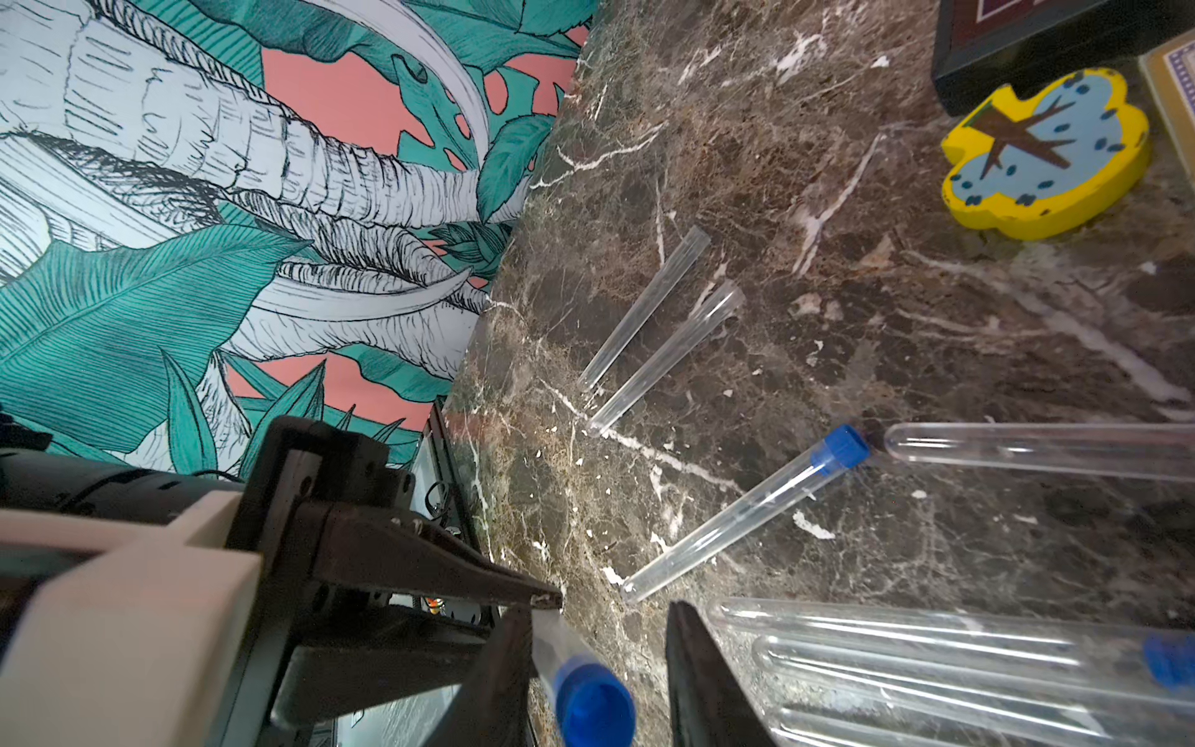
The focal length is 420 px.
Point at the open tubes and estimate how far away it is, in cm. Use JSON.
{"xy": [647, 303], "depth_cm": 31.6}
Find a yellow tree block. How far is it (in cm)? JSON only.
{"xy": [1048, 155], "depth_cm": 14.3}
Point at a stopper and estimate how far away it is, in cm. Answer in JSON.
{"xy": [592, 702], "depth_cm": 8.6}
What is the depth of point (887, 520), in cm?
16.7
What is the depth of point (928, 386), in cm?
16.7
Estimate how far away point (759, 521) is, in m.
0.201
